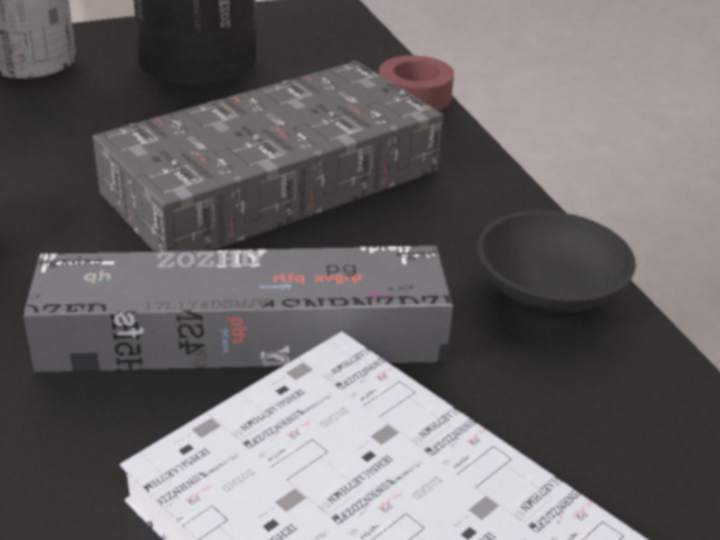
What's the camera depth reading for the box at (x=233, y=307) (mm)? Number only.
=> 469
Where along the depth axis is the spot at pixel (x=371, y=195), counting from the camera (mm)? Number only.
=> 618
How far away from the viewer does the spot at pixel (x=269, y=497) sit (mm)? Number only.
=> 397
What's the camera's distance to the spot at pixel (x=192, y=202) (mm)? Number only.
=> 539
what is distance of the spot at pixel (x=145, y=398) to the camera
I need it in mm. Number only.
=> 469
